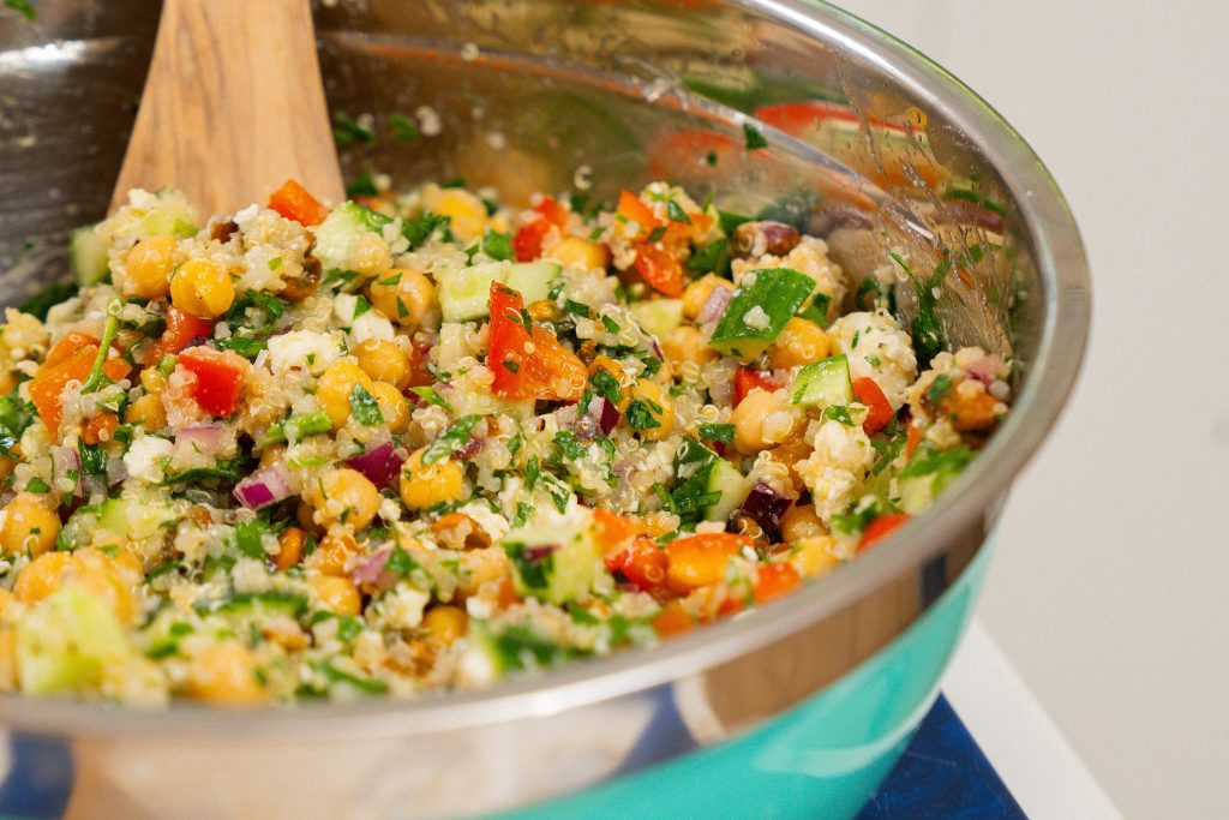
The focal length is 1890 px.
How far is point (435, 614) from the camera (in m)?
0.27
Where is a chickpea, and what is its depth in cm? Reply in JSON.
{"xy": [225, 675], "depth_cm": 23.6}
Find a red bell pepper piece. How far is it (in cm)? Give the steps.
Position in the image: (528, 354)
Opposite edges: (491, 286), (569, 401)
Apparent size = √((569 - 491)² + (401 - 286)²) = 139 px
True size ≈ 2.3 cm
Distance = focal length × true size / apparent size = 1890 × 2.3 / 139 = 31.3 cm
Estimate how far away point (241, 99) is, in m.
0.36
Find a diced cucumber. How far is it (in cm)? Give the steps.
Position in the image: (477, 287)
Opposite edges: (441, 299), (561, 269)
Apparent size = √((561 - 441)² + (299 - 269)²) = 124 px
True size ≈ 2.1 cm
Distance = focal length × true size / apparent size = 1890 × 2.1 / 124 = 32.0 cm
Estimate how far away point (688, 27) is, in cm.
34.4
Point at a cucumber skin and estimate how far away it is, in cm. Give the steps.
Position in the image: (771, 301)
Opposite edges: (720, 352), (799, 273)
Apparent size = √((799 - 720)² + (352 - 273)²) = 112 px
True size ≈ 1.9 cm
Distance = focal length × true size / apparent size = 1890 × 1.9 / 112 = 32.1 cm
